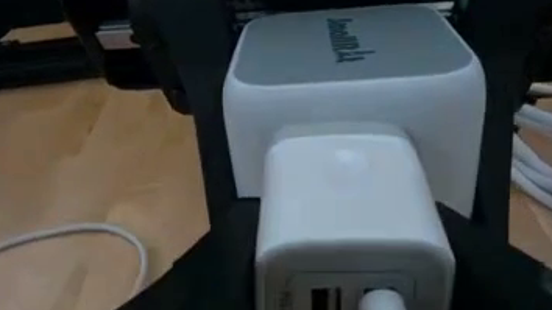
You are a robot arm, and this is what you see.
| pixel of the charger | (351, 225) |
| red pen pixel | red pen not visible |
